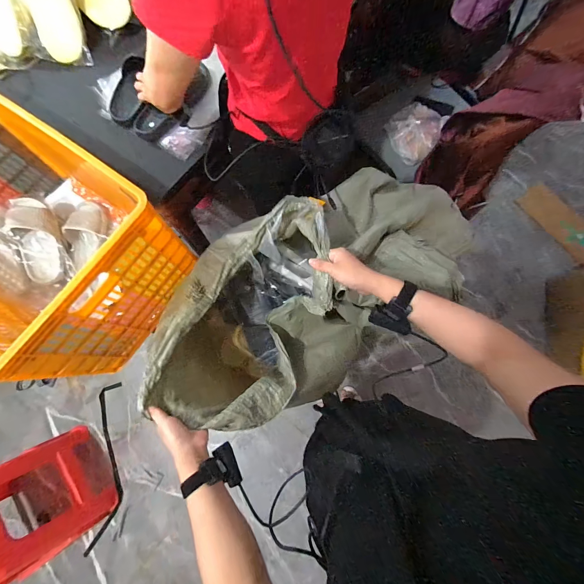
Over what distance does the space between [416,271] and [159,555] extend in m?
1.43

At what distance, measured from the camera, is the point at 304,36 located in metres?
0.47

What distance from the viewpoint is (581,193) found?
148.2 cm

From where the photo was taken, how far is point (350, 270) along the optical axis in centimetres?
49.0

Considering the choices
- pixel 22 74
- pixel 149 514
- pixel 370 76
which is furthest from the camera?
pixel 149 514

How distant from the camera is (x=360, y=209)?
2.552 ft

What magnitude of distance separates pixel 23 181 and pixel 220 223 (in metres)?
0.79

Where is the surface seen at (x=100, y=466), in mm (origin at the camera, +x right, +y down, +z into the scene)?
(-768, 699, 1148)

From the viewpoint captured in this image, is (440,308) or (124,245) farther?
(124,245)

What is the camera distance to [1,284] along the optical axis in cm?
81.7

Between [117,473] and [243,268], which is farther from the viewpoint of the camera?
[117,473]

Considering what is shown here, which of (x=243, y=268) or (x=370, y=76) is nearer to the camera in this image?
(x=243, y=268)

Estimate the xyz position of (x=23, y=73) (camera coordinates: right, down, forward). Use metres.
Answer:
(-0.728, -0.595, 0.778)

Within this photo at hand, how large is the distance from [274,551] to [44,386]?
1.18 meters

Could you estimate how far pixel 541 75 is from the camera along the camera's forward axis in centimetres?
77.2

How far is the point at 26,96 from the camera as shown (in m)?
0.75

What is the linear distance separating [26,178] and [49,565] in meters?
1.39

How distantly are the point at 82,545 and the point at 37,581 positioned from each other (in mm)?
156

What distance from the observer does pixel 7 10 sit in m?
0.75

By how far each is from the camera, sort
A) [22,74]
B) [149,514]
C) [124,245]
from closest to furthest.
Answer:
[124,245] → [22,74] → [149,514]

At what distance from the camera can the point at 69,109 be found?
74.8 cm

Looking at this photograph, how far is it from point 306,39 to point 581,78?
2.255 ft

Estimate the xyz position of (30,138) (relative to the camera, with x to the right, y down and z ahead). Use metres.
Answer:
(-0.769, -0.452, 0.841)
